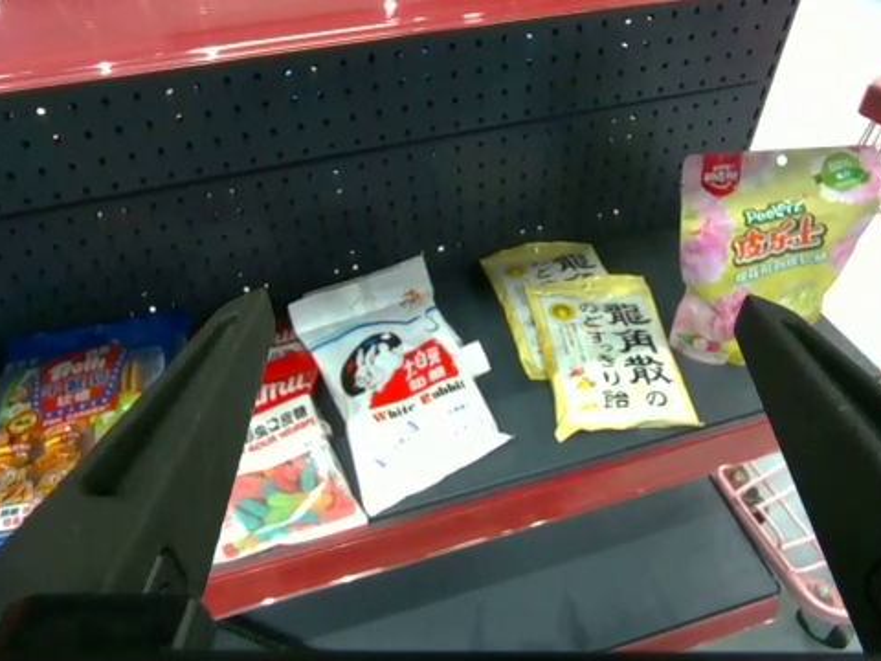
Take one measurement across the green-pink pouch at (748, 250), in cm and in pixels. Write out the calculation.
Physical size ≈ 15.5 cm
Edges: (680, 246), (849, 258)
Size in pixels = √((849 - 680)² + (258 - 246)²) = 169 px
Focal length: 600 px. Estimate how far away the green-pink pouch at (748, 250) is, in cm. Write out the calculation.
Depth = focal length · physical size / size in pixels = 600 · 15.5 / 169 = 55.0 cm
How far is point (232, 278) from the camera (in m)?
0.633
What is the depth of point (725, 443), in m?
0.559
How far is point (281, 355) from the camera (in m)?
0.567
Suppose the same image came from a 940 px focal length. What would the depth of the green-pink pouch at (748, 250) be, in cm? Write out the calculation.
Depth = focal length · physical size / size in pixels = 940 · 15.5 / 169 = 86.2 cm
